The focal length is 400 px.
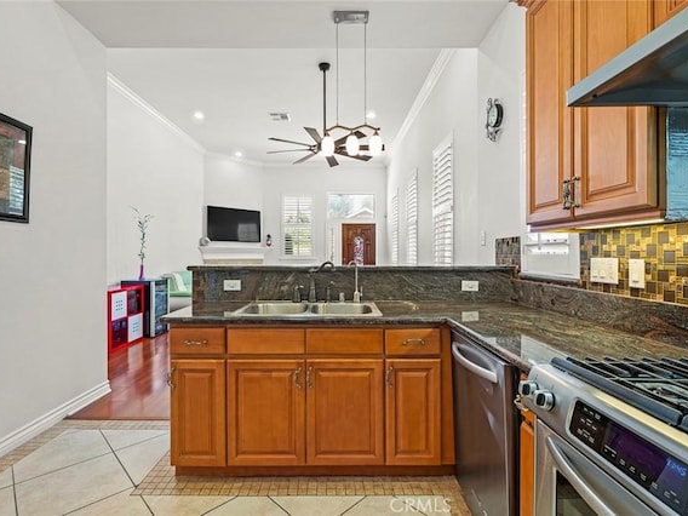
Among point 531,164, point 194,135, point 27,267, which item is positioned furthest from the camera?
point 194,135

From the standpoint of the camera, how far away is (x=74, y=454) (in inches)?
91.4

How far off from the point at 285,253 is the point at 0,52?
6970mm

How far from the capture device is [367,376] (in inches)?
80.4

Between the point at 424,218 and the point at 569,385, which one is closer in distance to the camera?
the point at 569,385

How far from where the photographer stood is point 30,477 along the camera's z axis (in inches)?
82.0

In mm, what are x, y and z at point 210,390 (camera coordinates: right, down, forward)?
(-686, 679, 2015)

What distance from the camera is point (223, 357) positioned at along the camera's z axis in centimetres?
202

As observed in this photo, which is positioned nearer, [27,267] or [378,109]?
[27,267]

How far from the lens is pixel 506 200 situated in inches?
107

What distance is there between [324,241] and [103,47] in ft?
20.6

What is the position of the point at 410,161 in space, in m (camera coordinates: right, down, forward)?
(1.03, -1.51, 6.27)

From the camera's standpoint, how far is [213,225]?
26.7 ft

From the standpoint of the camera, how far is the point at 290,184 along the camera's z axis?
30.0ft

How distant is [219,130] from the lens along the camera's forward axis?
689 cm

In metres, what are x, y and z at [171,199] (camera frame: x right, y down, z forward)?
(-2.97, -1.01, 6.74)

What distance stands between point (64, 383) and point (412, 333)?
8.35ft

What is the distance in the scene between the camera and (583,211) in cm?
151

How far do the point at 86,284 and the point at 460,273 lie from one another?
2.85 m

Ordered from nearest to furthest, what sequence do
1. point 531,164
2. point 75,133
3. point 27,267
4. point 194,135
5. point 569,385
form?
point 569,385 → point 531,164 → point 27,267 → point 75,133 → point 194,135

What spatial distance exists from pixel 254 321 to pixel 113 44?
9.25ft

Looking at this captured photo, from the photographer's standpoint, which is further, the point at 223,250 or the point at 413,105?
the point at 223,250

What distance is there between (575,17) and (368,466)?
88.6 inches
